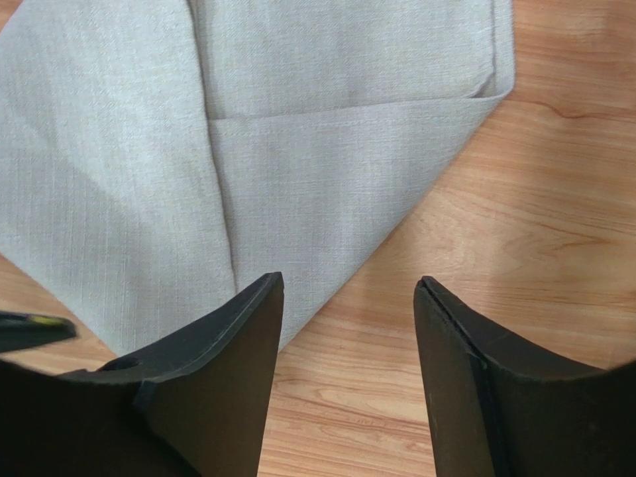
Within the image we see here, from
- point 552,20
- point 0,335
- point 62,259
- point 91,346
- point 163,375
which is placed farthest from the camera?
point 91,346

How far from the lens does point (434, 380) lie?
110 mm

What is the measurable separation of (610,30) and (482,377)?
220mm

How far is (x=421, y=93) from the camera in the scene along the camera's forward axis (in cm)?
21.9

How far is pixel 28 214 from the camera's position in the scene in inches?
9.36

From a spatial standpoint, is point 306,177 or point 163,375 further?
point 306,177

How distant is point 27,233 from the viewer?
235 mm

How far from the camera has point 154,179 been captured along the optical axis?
245 mm

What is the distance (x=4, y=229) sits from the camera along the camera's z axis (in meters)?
0.23

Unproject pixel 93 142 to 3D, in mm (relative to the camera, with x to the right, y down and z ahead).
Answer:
(-126, -54, 249)

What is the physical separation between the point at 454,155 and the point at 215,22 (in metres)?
0.15

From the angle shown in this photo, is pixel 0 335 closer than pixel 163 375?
No

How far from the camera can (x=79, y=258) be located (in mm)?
242

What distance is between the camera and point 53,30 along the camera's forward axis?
245 millimetres

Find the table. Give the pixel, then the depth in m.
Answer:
(568,219), 0.214 m

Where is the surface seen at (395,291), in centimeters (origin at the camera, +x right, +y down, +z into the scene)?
(4.3, 2.9, 23.2)

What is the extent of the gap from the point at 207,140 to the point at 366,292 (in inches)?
4.74

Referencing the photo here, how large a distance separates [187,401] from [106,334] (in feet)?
0.64
